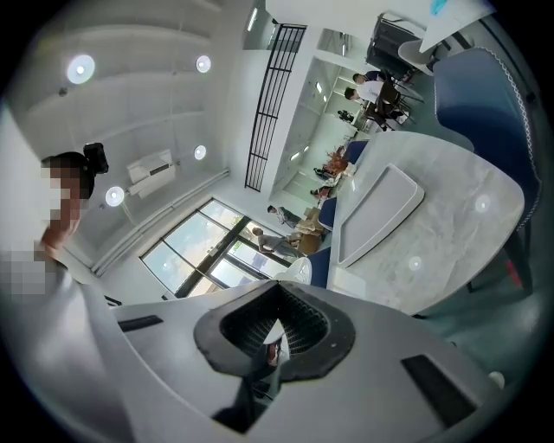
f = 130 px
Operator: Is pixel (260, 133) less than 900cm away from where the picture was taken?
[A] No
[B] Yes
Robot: [B] Yes
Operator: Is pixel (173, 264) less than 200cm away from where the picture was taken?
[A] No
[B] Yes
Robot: [A] No
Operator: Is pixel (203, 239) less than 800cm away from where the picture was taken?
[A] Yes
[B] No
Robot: [A] Yes
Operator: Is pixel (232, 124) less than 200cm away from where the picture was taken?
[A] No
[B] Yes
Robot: [A] No
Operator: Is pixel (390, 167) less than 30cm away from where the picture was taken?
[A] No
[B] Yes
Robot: [A] No
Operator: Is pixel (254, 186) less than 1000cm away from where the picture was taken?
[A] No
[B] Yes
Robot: [B] Yes
